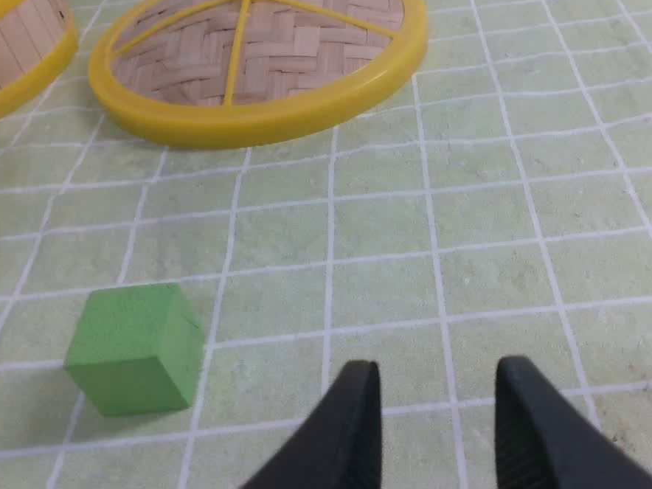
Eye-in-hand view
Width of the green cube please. 5.2 centimeters
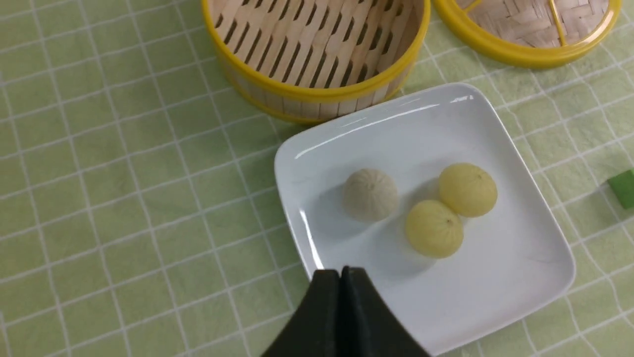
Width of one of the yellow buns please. 5.5 centimeters
